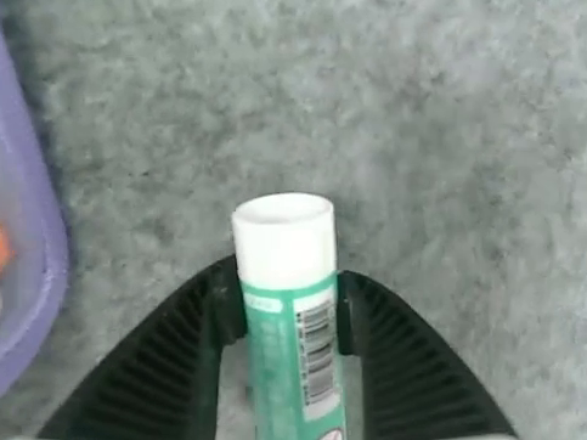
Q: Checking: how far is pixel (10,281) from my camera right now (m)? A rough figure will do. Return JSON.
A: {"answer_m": 0.12}
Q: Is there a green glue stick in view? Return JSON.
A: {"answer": true}
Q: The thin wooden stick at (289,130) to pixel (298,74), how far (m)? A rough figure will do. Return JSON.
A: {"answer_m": null}
